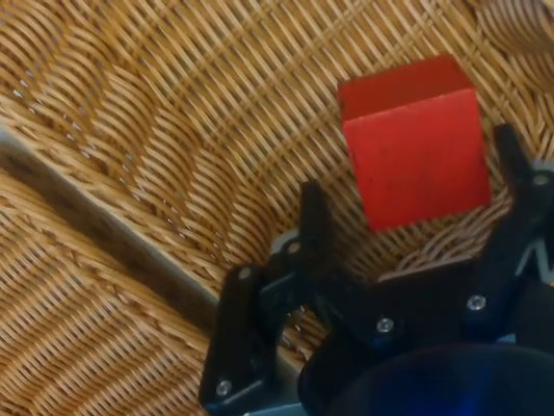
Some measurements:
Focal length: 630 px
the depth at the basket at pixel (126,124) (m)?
About 0.266 m.
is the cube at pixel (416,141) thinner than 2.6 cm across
no
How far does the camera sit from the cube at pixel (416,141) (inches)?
About 9.3 in from the camera.
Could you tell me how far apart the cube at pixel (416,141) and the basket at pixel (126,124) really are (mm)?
My estimate is 122 mm.
